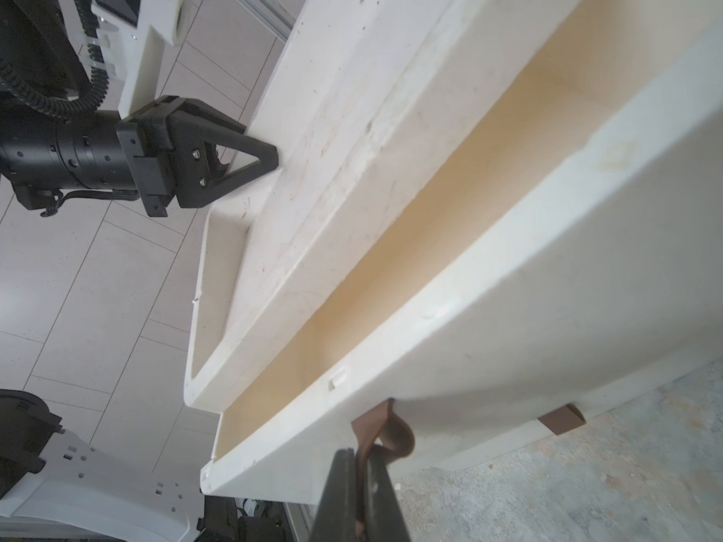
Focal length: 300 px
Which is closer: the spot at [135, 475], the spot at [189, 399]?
The spot at [189, 399] is closer to the camera.
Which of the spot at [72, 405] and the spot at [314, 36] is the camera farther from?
Farther: the spot at [72, 405]
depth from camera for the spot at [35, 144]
It's about 8.8 inches away.
